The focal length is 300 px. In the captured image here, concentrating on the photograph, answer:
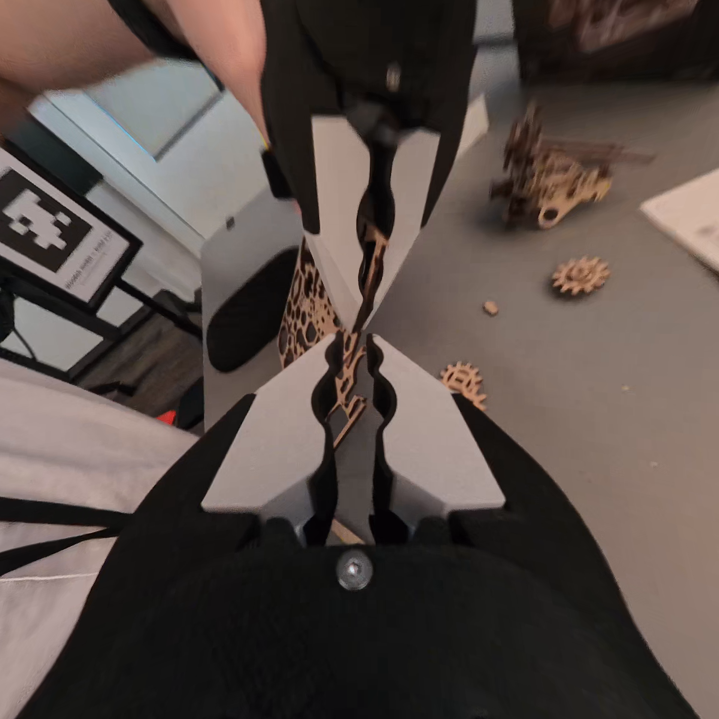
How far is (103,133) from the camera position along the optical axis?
2.03 metres

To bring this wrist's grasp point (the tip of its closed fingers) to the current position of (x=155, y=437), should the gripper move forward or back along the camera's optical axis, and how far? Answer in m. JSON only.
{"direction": "forward", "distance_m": 0.146}

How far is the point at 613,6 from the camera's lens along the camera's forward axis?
0.777 ft

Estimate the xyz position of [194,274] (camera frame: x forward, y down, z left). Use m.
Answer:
(2.615, -0.735, 1.427)

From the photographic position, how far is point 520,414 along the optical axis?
18.3 centimetres

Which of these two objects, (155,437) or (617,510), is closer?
(617,510)

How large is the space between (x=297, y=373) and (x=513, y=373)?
153 mm

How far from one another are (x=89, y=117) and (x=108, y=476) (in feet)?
9.38

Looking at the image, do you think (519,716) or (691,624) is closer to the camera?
(519,716)

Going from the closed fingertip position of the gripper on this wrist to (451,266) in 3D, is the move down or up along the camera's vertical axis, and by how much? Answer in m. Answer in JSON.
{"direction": "up", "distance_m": 0.069}

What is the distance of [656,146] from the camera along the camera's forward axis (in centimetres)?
22.2

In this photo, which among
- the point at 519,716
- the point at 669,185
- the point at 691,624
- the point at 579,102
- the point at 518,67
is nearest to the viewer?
the point at 519,716

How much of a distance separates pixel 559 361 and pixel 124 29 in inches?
12.74

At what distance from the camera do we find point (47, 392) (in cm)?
24.6

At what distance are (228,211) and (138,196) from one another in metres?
0.63

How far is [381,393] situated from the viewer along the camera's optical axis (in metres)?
0.10

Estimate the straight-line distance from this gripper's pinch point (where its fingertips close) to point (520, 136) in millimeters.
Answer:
195

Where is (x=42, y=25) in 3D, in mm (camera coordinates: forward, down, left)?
(182, -201, 191)

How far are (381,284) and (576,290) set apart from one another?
0.424 feet

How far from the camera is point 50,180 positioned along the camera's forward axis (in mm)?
660

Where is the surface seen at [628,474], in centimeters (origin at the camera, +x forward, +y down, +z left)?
(14.6, 5.5, -13.0)

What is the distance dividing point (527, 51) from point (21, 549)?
60.2 centimetres

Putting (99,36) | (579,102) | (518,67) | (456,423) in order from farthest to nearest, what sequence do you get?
1. (518,67)
2. (579,102)
3. (99,36)
4. (456,423)

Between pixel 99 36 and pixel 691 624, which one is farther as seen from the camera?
pixel 99 36

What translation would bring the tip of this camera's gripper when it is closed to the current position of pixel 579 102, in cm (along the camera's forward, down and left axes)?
(13.2, -23.0, -21.0)

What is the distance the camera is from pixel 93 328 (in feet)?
4.67

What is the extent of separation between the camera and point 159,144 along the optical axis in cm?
220.2
